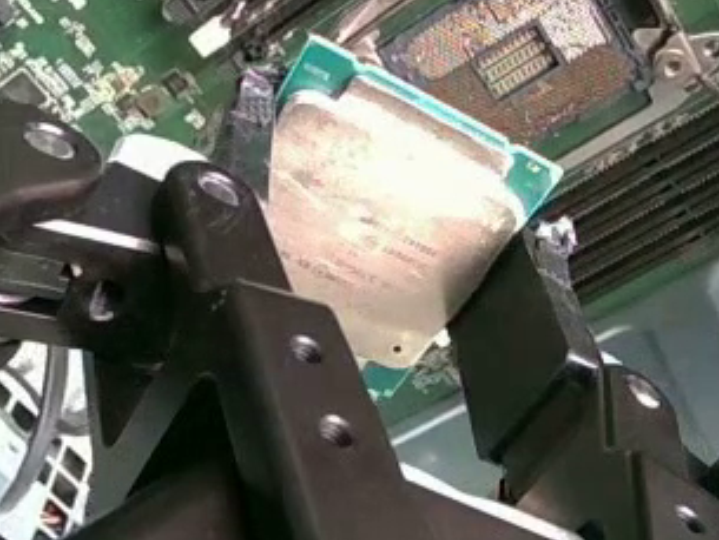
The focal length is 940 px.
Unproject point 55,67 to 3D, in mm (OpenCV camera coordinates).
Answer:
(-86, -58, 260)

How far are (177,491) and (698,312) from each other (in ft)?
0.784

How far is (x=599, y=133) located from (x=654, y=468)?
0.182 metres

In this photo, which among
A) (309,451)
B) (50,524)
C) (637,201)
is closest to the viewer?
(309,451)

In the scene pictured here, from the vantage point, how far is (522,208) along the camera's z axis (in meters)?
0.148

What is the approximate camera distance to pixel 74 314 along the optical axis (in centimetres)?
11.2

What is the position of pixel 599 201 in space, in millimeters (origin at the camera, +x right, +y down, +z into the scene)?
(72, -21, 284)

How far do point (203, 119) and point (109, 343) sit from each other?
164 mm

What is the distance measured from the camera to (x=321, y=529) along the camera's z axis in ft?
0.233

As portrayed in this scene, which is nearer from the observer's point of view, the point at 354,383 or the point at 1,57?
the point at 354,383

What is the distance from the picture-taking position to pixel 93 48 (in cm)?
25.8

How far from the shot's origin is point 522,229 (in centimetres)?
14.8

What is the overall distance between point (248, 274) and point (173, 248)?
0.012 metres

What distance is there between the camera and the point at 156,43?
0.257 metres

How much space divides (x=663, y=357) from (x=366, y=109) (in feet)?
0.560

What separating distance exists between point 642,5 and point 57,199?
19.7 centimetres

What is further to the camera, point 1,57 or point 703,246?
point 703,246

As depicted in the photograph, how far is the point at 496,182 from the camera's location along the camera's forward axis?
5.78 inches

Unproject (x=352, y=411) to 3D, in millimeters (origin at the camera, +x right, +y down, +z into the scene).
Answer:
(-1, 13, 86)

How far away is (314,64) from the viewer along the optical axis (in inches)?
5.68

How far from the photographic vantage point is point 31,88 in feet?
0.862

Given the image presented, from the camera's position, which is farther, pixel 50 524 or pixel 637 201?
pixel 50 524

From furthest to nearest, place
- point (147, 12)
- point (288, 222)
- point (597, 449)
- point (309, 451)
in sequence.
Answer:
point (147, 12) > point (288, 222) > point (597, 449) > point (309, 451)
